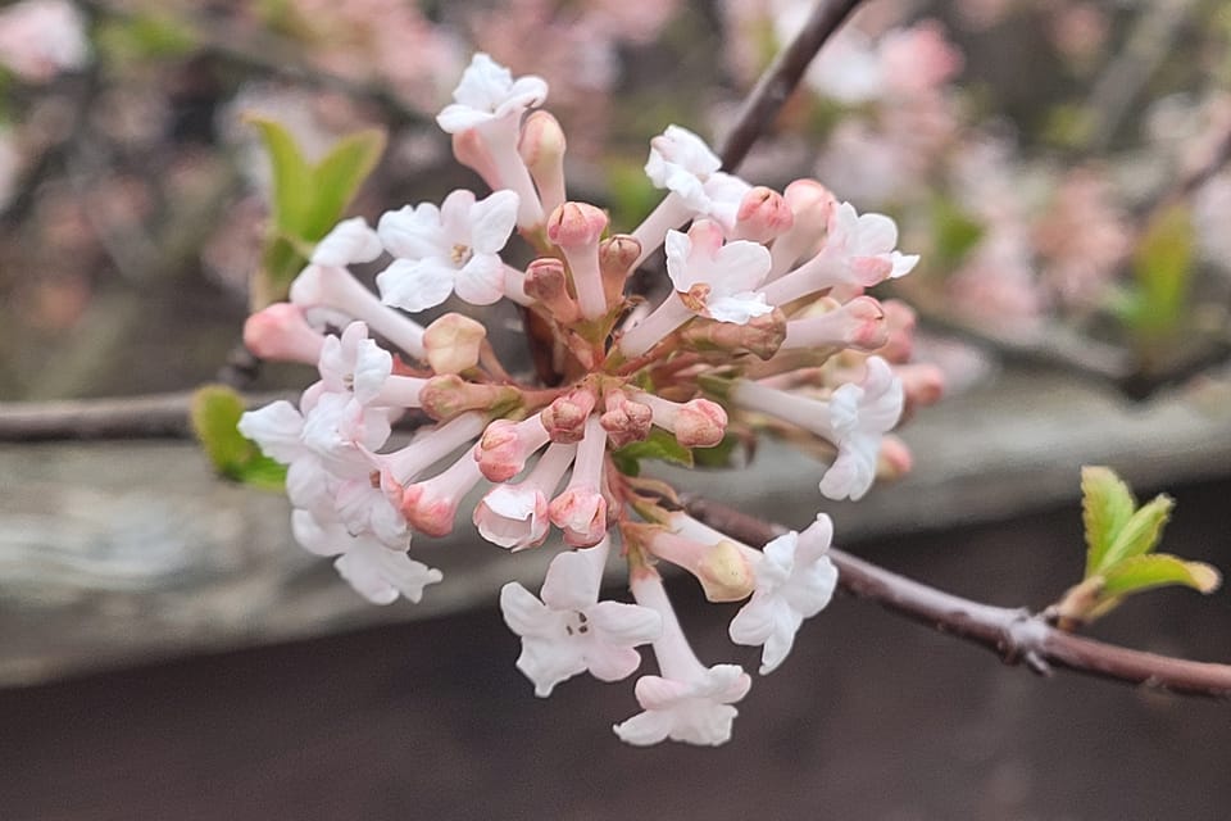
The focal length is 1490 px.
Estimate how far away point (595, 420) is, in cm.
10.9
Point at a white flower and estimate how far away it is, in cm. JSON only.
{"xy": [680, 684], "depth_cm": 10.5}
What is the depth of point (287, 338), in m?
0.118
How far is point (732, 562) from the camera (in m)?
0.108
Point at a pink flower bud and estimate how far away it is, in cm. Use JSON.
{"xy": [581, 252], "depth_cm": 10.8}
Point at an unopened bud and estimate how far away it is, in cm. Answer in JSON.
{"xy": [740, 335], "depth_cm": 10.9}
